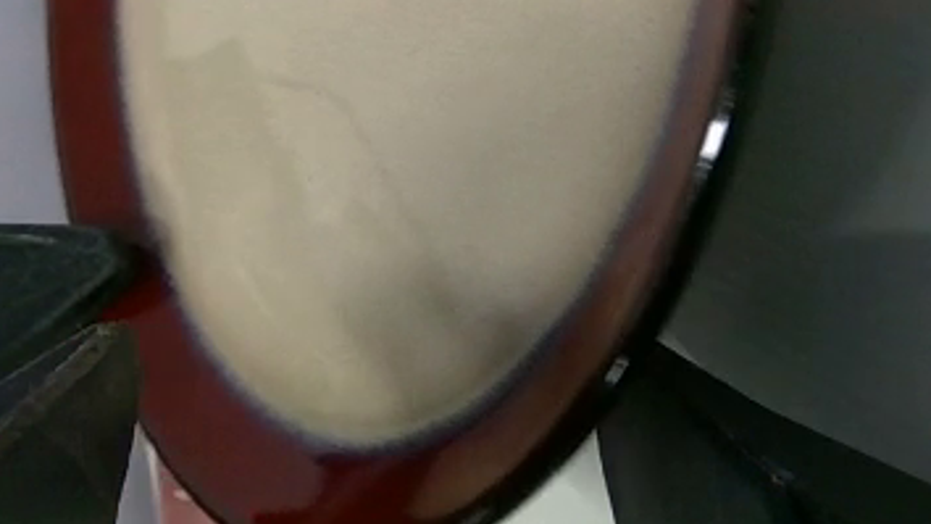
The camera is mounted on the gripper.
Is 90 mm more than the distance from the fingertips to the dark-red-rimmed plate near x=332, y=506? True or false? true
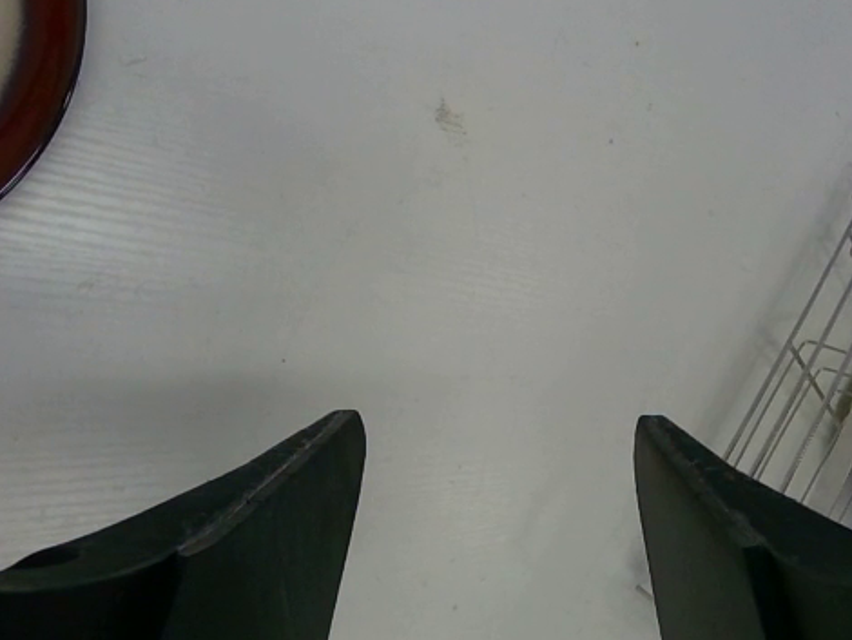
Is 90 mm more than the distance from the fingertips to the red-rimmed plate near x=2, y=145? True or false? false
